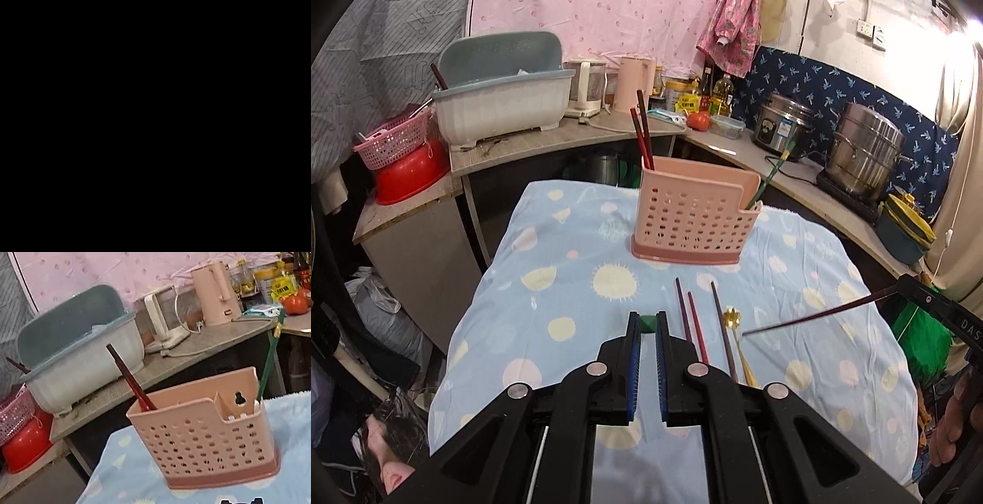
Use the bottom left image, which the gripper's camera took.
closest between pixel (x=122, y=386) and pixel (x=167, y=402) = pixel (x=167, y=402)
est. distance pixel (x=219, y=433) to pixel (x=69, y=329) (m) = 0.845
lens-to-pixel (x=69, y=329) distance (m) = 1.054
measured depth of pixel (x=219, y=433) (m) = 0.367
